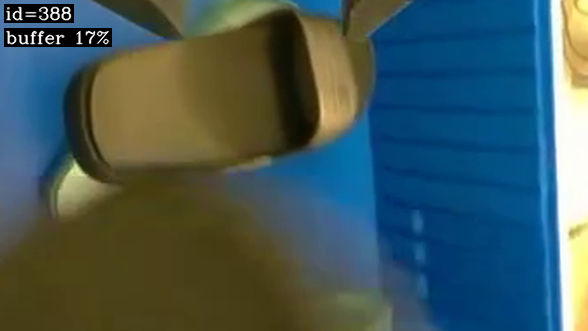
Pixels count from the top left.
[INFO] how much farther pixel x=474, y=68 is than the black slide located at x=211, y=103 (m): 0.078
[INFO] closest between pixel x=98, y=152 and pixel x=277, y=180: pixel x=98, y=152
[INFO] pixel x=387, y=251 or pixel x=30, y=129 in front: pixel x=30, y=129
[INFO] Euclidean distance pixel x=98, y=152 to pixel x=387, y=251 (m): 0.335
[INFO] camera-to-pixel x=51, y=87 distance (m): 0.395
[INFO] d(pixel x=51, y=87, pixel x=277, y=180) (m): 0.212
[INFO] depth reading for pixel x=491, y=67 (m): 0.462
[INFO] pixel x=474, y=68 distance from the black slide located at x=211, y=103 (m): 0.230
